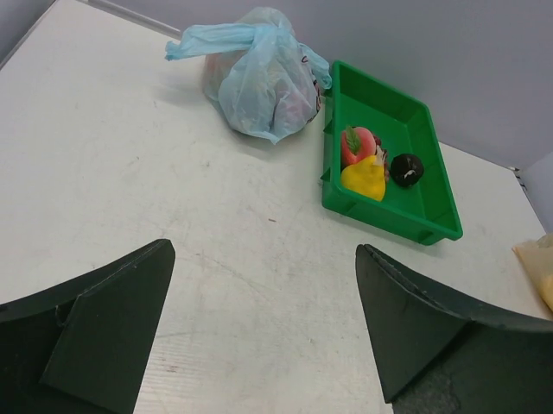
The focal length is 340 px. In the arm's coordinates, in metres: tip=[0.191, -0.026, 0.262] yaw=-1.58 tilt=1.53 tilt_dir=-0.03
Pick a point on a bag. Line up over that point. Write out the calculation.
Bag: at (263, 86)
Going straight down, the gripper lands at: (169, 365)
Error right in the image ≈ 0.051 m
Error up in the image ≈ 0.370 m
Image right, in the arm's axes = (cos(yaw), sin(yaw)) = (cos(-1.58), sin(-1.58)) = (-0.009, -1.000)
Image up, in the arm's axes = (-sin(yaw), cos(yaw)) = (1.000, -0.009)
Move = error right · image right + error up · image up = 0.051 · (-0.009, -1.000) + 0.370 · (1.000, -0.009) = (0.370, -0.054) m
New position = tip + move = (0.191, -0.026) + (0.370, -0.054) = (0.561, -0.080) m
Length of the move = √(0.370² + (-0.054)²) = 0.374 m
Lined up before moving (within 0.02 m)? 0.374 ≥ 0.02, so no
